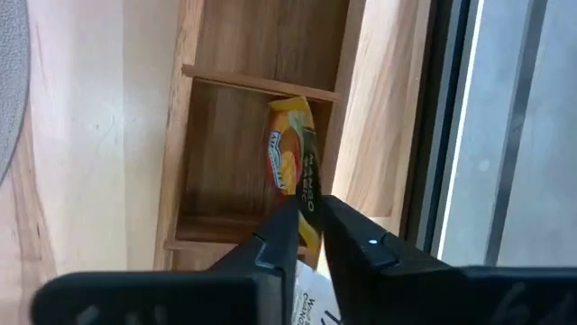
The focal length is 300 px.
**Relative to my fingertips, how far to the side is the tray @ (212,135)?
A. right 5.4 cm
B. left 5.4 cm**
B

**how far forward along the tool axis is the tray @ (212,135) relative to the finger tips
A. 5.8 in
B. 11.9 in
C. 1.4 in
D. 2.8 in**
D

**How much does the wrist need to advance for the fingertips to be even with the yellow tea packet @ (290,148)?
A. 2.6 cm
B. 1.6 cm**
A

